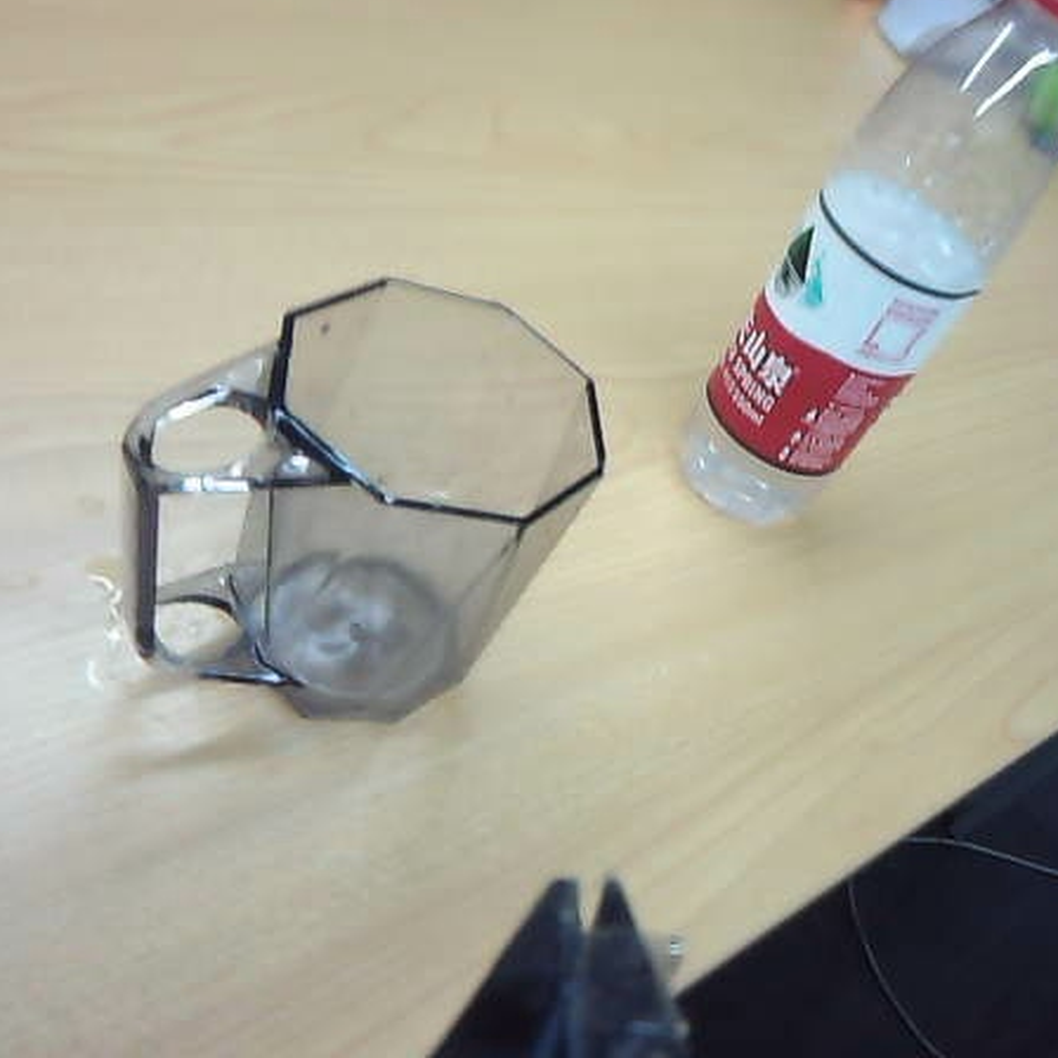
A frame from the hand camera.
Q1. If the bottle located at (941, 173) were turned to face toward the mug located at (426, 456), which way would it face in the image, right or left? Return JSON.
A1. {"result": "left"}

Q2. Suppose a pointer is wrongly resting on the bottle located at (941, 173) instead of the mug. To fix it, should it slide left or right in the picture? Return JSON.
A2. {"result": "left"}

